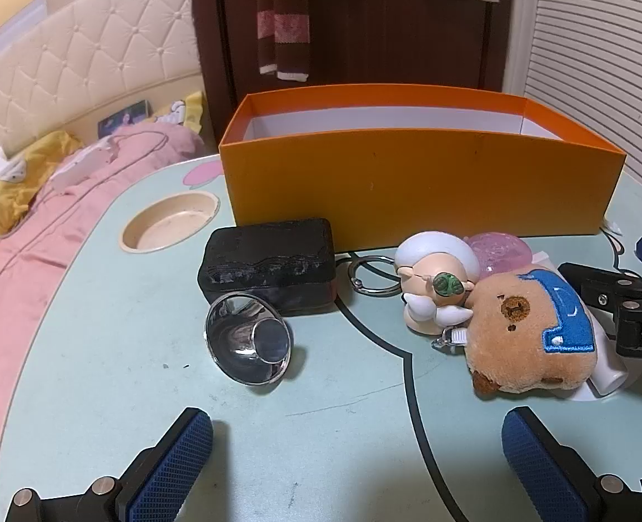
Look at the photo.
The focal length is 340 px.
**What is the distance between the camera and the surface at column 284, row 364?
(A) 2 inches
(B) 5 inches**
(B)

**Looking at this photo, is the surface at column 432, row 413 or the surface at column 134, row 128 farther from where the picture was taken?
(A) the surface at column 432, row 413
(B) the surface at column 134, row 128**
(B)

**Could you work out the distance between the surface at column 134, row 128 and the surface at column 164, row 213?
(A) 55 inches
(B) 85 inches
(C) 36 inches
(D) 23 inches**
(D)

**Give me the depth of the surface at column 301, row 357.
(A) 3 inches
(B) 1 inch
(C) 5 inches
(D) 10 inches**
(C)

